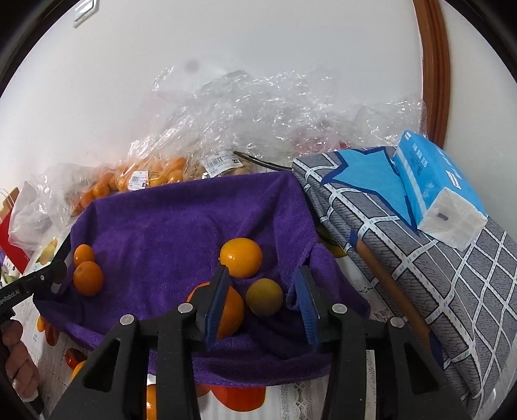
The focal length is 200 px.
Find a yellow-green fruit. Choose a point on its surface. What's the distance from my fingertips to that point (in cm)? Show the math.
Where the fingertips would meet: at (264, 275), depth ≈ 12.9 cm
Yellow-green fruit: at (264, 296), depth ≈ 12.6 cm
Ahead = object depth - fingertip depth = 12.6 - 12.9 = -0.3 cm
Right of the fingertips ≈ 0.0 cm
Down from the fingertips ≈ 1.5 cm
Straight-line distance = √(ahead² + right² + down²) = √((-0.3)² + 0.0² + 1.5²) = 1.5 cm
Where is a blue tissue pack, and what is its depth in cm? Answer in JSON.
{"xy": [433, 191], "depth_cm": 13.0}
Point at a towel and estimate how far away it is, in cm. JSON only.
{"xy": [181, 226], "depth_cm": 22.2}
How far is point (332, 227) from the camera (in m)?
0.19
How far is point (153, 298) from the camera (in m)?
0.15
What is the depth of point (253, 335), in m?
0.12
